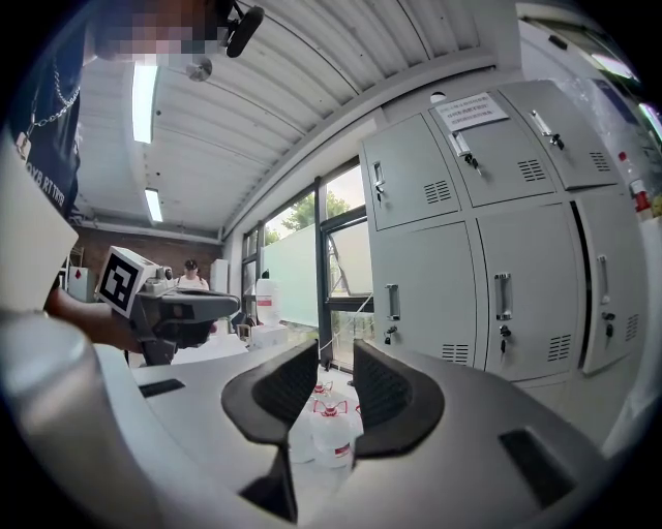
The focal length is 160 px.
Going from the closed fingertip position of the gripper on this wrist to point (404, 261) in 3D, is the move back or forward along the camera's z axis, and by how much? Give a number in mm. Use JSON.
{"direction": "forward", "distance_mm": 329}

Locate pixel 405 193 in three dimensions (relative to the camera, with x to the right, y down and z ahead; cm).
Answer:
(23.2, -22.4, 44.6)

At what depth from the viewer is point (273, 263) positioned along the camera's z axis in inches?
100.09

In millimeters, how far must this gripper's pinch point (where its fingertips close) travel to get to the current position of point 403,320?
395

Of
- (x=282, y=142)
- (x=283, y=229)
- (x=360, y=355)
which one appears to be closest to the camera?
(x=360, y=355)

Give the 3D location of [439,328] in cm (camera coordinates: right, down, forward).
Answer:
(28.2, 17.1, 35.2)

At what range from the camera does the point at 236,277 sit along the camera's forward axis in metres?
3.313

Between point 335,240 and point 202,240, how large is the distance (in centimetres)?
406.9

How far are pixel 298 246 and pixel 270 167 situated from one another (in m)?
1.248

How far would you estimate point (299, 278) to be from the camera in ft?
6.694

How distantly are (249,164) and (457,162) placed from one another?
2.438 m

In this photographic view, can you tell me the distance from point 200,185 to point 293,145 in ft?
5.892

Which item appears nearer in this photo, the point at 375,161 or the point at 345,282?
the point at 375,161

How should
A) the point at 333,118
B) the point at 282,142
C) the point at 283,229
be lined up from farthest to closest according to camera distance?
the point at 283,229, the point at 282,142, the point at 333,118

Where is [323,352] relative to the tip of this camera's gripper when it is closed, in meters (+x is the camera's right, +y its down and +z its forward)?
(-0.098, 0.897, 1.421)

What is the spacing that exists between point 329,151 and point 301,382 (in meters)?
1.862

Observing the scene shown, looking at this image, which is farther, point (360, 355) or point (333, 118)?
point (333, 118)

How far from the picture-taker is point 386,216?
19.25 inches

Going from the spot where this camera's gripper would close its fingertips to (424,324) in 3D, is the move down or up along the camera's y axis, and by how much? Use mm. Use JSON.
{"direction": "down", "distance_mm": 116}

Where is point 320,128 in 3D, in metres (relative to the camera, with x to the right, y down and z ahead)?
(-0.136, -1.419, 1.331)

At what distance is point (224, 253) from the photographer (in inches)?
149.13

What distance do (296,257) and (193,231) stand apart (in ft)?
12.055

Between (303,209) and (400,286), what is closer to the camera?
(400,286)

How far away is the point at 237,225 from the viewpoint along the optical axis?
3191 mm

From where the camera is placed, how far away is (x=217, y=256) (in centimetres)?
391.5

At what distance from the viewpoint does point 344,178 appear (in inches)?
67.43

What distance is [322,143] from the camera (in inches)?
56.47
